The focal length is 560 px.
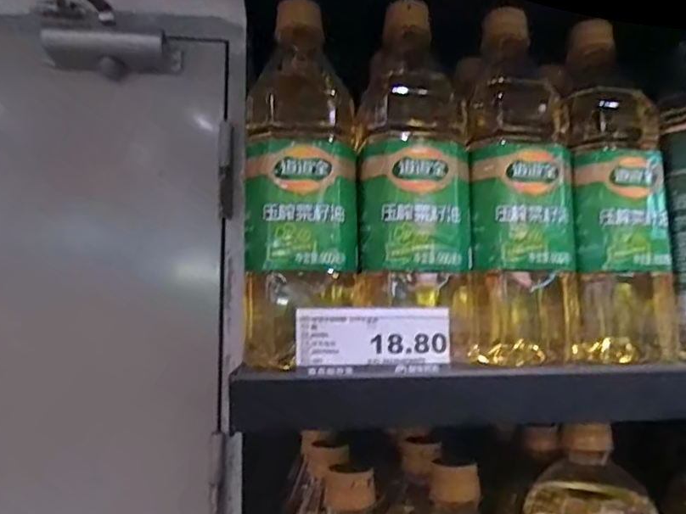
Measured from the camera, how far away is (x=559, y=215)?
1.199 feet

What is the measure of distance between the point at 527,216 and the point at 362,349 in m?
0.141

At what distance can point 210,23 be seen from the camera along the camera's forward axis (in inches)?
28.67

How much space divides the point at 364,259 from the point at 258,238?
6.9 centimetres

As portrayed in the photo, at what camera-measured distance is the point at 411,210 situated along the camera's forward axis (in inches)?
13.84

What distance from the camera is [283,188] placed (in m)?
0.350

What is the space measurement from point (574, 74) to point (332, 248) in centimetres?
25.2

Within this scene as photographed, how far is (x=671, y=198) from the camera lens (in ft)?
1.312

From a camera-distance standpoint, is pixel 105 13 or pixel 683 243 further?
pixel 105 13

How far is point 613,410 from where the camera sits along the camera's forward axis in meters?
0.321

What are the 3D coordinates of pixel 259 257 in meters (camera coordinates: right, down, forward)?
(-0.053, 0.000, 0.350)

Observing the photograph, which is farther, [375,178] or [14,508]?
[14,508]

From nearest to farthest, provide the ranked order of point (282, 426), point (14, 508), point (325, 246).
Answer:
point (325, 246)
point (282, 426)
point (14, 508)

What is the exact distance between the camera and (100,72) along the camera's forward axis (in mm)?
700

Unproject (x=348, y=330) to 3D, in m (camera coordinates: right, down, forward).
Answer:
(0.003, 0.043, 0.323)

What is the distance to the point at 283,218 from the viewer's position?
13.68 inches

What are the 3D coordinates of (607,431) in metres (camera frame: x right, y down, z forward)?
(0.183, 0.121, 0.384)

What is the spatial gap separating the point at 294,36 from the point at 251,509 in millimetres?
487

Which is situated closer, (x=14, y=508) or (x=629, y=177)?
(x=629, y=177)

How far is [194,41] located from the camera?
729 millimetres

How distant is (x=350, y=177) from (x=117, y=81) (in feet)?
1.653

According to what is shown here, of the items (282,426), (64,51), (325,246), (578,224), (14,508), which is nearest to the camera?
(325,246)
